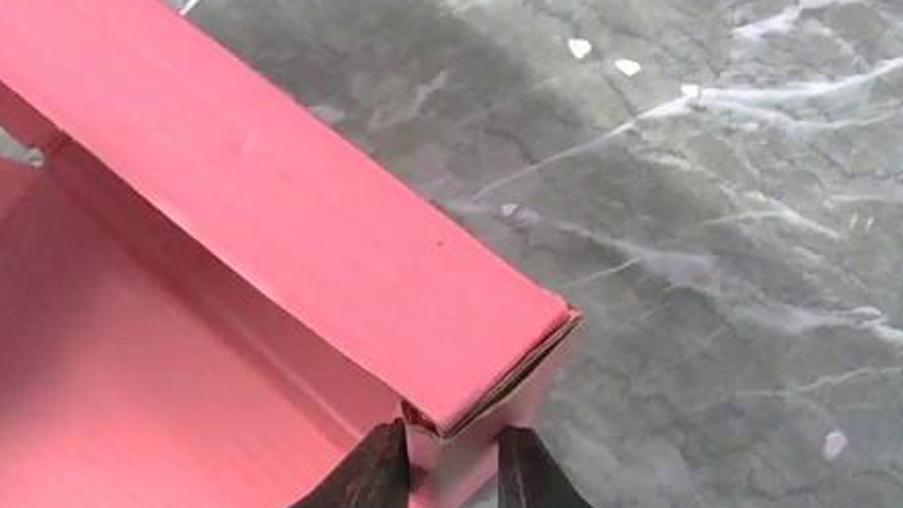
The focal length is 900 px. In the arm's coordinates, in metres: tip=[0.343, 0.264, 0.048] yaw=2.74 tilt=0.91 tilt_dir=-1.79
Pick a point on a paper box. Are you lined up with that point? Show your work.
Paper box: at (161, 305)
Spot straight below the gripper: (504, 426)
Offset right in the image ≈ -0.074 m
Offset up in the image ≈ 0.025 m
Image right, in the arm's axes = (cos(yaw), sin(yaw)) = (cos(2.74), sin(2.74)) = (-0.920, 0.391)
Image up, in the arm's axes = (-sin(yaw), cos(yaw)) = (-0.391, -0.920)
Move = offset right · image right + offset up · image up = -0.074 · (-0.920, 0.391) + 0.025 · (-0.391, -0.920) = (0.058, -0.052) m
Target = tip + move = (0.343, 0.264) + (0.058, -0.052) = (0.401, 0.212) m
Length of the move = √(0.058² + (-0.052)²) = 0.078 m
Lined up (within 0.02 m)? 0.078 ≥ 0.02, so no
